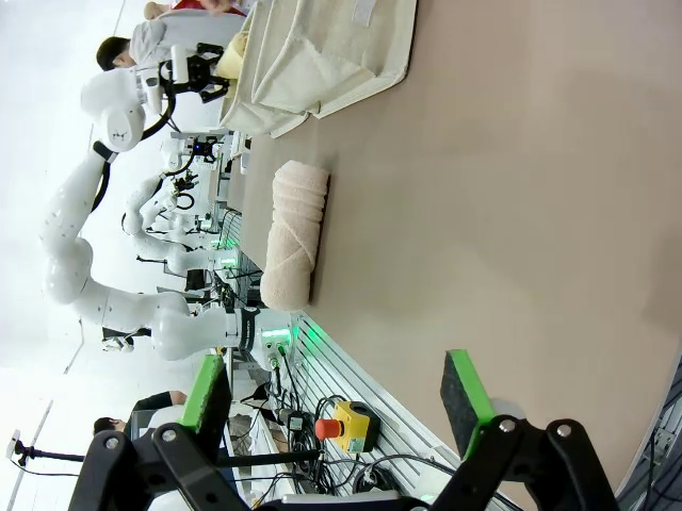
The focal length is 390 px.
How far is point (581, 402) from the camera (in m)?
0.186
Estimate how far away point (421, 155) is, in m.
0.352
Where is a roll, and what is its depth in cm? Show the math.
Pixel: (295, 235)
Edges: (281, 309), (303, 164)
Apparent span = sqrt((303 - 281)**2 + (309 - 164)**2) = 147 px
True span ~ 20.9 cm
Depth = focal length * true span / apparent span = 390 * 20.9 / 147 = 55.4 cm
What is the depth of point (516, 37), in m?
0.240
